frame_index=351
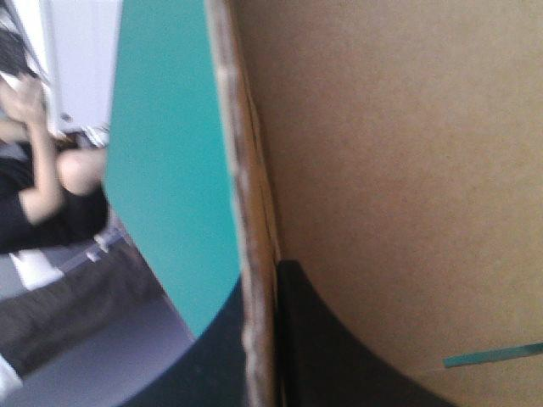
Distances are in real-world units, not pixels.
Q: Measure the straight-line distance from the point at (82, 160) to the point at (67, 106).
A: Approx. 16.8 cm
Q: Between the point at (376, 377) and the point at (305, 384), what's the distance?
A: Approx. 1.1 cm
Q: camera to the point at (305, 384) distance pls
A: Approx. 6.3 cm
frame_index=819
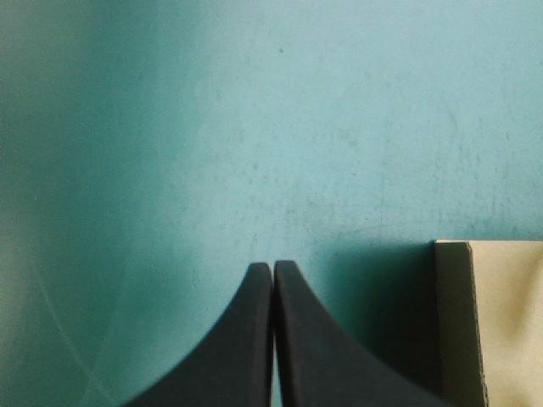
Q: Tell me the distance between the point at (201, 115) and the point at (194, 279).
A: Approx. 10.1 cm
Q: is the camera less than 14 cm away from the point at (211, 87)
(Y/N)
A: N
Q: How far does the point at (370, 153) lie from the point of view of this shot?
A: Approx. 29.8 cm
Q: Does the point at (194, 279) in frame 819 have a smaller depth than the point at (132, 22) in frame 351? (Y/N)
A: Y
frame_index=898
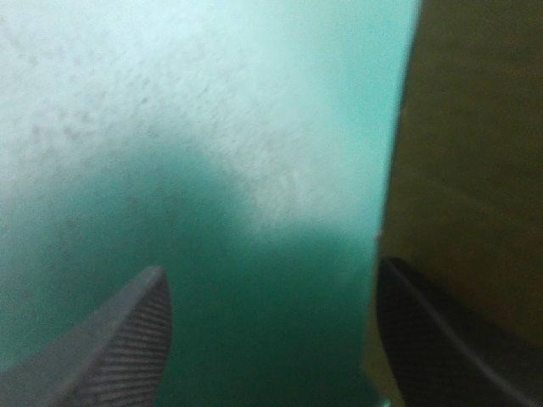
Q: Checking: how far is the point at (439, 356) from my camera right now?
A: Approx. 8.2 cm
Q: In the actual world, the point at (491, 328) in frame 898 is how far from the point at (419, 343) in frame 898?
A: Approx. 1.7 cm
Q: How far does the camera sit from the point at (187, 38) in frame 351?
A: Approx. 35.7 cm
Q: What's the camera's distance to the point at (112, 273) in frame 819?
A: Approx. 23.4 cm
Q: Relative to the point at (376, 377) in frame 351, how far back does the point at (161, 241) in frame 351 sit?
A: Approx. 43.4 cm
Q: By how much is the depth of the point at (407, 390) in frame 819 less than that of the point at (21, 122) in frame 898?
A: 18.7 cm
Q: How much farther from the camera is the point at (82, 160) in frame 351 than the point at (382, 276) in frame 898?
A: 118.8 cm
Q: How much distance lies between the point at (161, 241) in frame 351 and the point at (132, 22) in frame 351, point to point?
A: Approx. 24.2 cm
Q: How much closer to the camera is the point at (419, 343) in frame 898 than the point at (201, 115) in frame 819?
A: 17.4 cm
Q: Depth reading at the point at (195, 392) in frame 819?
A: Approx. 6.2 cm
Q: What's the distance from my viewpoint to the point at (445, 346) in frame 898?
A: Approx. 7.9 cm
